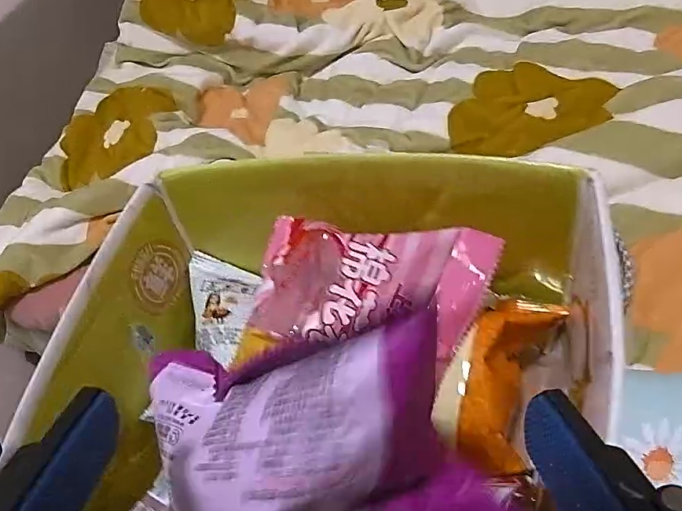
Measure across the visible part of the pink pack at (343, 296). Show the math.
True size ≈ 9.8 cm
Edge pixels: (258, 292), (483, 305)
Size in the image = √((483 - 258)² + (305 - 292)²) = 225 px
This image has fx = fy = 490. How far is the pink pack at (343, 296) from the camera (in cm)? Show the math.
Distance = focal length · true size / size in the image = 490 · 9.8 / 225 = 21.3 cm
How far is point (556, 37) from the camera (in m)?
0.687
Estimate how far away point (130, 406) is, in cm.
26.9
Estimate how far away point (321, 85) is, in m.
0.849
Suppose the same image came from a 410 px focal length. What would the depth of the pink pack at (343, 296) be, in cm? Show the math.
Distance = focal length · true size / size in the image = 410 · 9.8 / 225 = 17.9 cm
